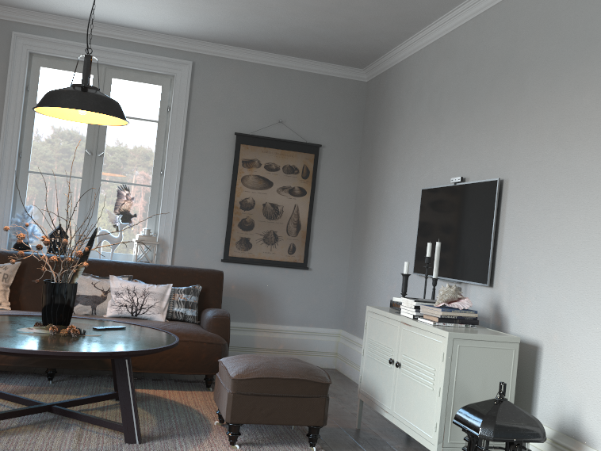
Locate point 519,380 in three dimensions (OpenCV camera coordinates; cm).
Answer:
(112, 79, 354)

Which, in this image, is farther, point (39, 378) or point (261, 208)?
point (261, 208)

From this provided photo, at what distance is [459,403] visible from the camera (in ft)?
10.6

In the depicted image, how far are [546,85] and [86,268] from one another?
11.5ft

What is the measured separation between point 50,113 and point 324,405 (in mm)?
2216

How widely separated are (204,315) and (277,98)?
2.14 m

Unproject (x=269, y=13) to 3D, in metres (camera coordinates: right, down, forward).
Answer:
(-0.22, -1.54, 5.14)

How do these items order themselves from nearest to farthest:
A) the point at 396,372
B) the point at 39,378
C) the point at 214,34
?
the point at 396,372 < the point at 39,378 < the point at 214,34

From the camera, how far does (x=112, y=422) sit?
3613 millimetres

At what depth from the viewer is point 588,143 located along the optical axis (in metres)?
3.20

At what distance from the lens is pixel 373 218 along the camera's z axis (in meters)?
5.95

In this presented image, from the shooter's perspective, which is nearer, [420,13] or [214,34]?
[420,13]

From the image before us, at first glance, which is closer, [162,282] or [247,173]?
[162,282]

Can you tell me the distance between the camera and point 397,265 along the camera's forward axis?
5.30m

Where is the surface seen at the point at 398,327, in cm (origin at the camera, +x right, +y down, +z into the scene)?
(53, 56, 381)

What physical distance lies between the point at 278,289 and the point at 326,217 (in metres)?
0.78

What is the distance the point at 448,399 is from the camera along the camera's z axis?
3228mm

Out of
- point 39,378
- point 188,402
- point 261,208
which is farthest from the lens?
point 261,208

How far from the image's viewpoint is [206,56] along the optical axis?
615 centimetres

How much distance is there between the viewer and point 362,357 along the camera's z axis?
431cm

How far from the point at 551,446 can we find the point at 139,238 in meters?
3.74

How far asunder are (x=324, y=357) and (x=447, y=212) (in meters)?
2.39

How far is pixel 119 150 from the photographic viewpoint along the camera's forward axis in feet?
19.7
